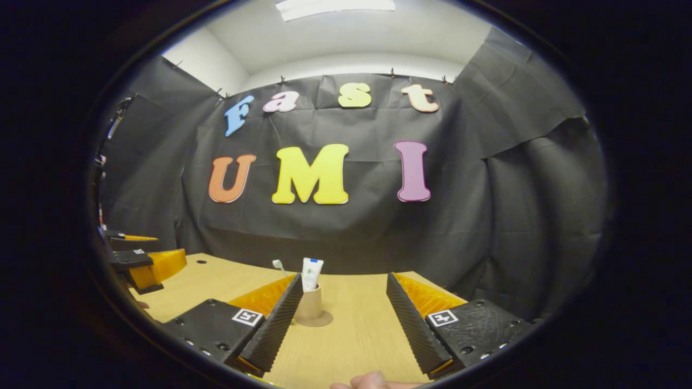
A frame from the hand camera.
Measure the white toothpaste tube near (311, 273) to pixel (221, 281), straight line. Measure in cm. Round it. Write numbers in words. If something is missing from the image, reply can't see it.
Forty centimetres.
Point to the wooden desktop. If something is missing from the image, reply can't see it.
(351, 329)
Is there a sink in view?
No.
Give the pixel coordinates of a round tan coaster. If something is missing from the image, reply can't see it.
(319, 320)
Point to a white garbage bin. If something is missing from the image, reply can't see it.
can't see it
